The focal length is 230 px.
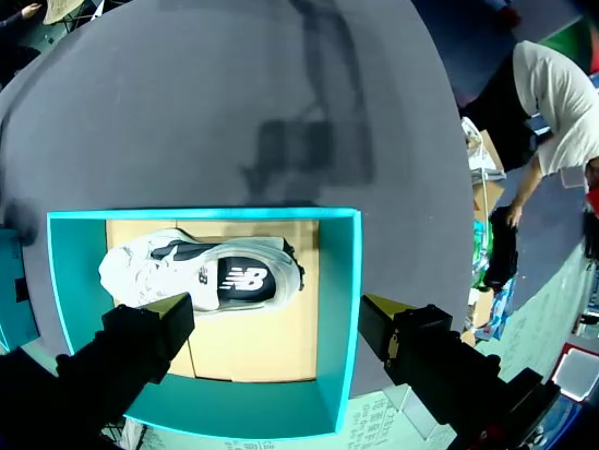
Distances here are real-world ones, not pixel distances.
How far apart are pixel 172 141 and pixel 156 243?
0.16 metres

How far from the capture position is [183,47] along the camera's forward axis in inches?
11.81

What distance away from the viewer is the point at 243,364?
0.33 m

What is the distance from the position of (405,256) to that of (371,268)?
6.8cm

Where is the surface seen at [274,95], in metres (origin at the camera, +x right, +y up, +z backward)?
(-0.038, 0.207, -0.328)

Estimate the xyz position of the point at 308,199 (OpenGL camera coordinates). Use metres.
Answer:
(0.013, 0.038, -0.339)

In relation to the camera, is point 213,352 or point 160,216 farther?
point 213,352

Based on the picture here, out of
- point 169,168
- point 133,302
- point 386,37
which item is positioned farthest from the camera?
point 386,37

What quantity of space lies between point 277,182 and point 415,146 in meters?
0.26

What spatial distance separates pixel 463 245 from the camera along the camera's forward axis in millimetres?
387

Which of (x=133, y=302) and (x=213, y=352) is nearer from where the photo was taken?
(x=133, y=302)

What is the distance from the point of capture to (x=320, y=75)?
1.107 feet

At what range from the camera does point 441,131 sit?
0.37 meters

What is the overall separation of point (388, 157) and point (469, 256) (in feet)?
0.92

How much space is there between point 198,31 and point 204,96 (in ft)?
0.58

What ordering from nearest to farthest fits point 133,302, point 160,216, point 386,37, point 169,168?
point 160,216 → point 133,302 → point 169,168 → point 386,37

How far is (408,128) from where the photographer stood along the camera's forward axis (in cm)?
36.2

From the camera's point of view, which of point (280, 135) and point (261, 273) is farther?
point (280, 135)

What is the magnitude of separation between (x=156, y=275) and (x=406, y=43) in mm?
643

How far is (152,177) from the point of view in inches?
12.01

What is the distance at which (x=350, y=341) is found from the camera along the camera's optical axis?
20.9cm

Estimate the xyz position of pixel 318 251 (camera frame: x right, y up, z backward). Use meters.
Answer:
(0.028, -0.040, -0.343)

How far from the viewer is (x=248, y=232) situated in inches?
12.81
